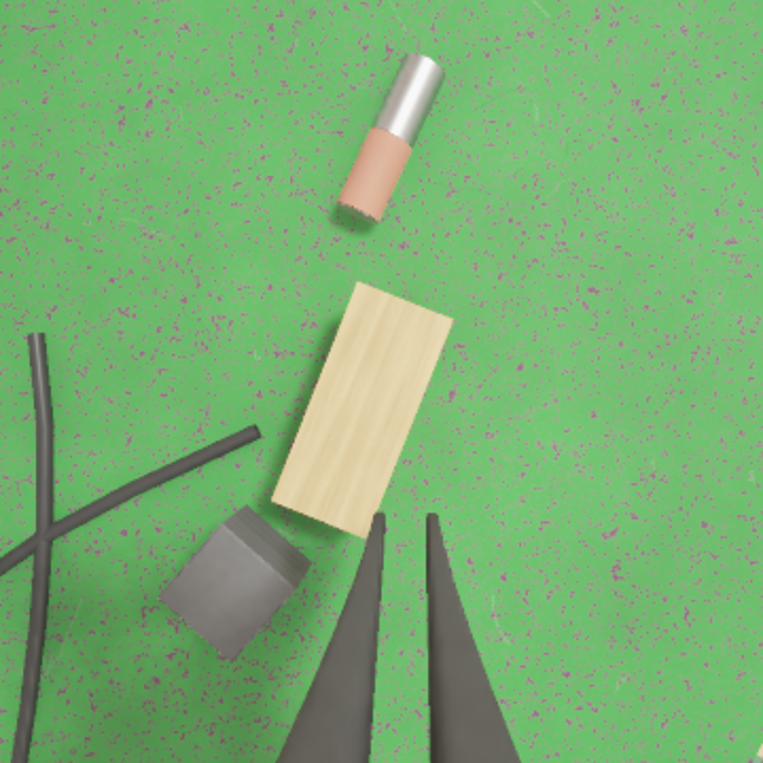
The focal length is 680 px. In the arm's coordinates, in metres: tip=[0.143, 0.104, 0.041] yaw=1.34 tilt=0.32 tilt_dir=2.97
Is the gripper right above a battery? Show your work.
Battery: pixel (391, 138)
Where the gripper would land: (412, 472)
Error right in the picture ≈ -0.008 m
Error up in the picture ≈ 0.103 m
Picture right, in the arm's axes = (cos(yaw), sin(yaw)) = (cos(1.34), sin(1.34)) = (0.229, 0.973)
Picture up, in the arm's axes = (-sin(yaw), cos(yaw)) = (-0.973, 0.229)
Move = error right * picture right + error up * picture up = -0.008 * (0.229, 0.973) + 0.103 * (-0.973, 0.229) = (-0.102, 0.016) m
Target = tip + move = (0.143, 0.104) + (-0.102, 0.016) = (0.041, 0.120) m
Distance to move = sqrt((-0.102)^2 + 0.016^2) = 0.103 m
Lined up (within 0.02 m)? 0.103 >= 0.02, so no
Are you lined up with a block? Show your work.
Block: pixel (361, 410)
Where the gripper would land: (412, 472)
Error right in the picture ≈ -0.014 m
Error up in the picture ≈ 0.023 m
Picture right, in the arm's axes = (cos(yaw), sin(yaw)) = (cos(1.34), sin(1.34)) = (0.229, 0.973)
Picture up, in the arm's axes = (-sin(yaw), cos(yaw)) = (-0.973, 0.229)
Move = error right * picture right + error up * picture up = -0.014 * (0.229, 0.973) + 0.023 * (-0.973, 0.229) = (-0.026, -0.008) m
Target = tip + move = (0.143, 0.104) + (-0.026, -0.008) = (0.117, 0.096) m
Distance to move = sqrt((-0.026)^2 + (-0.008)^2) = 0.027 m
Lined up (within 0.02 m)? 0.027 >= 0.02, so no
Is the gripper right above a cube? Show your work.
Cube: pixel (236, 581)
Where the gripper would land: (412, 472)
Error right in the picture ≈ -0.048 m
Error up in the picture ≈ -0.028 m
Picture right, in the arm's axes = (cos(yaw), sin(yaw)) = (cos(1.34), sin(1.34)) = (0.229, 0.973)
Picture up, in the arm's axes = (-sin(yaw), cos(yaw)) = (-0.973, 0.229)
Move = error right * picture right + error up * picture up = -0.048 * (0.229, 0.973) + (-0.028) * (-0.973, 0.229) = (0.016, -0.053) m
Target = tip + move = (0.143, 0.104) + (0.016, -0.053) = (0.159, 0.051) m
Distance to move = sqrt(0.016^2 + (-0.053)^2) = 0.055 m
Lined up (within 0.02 m)? 0.055 >= 0.02, so no
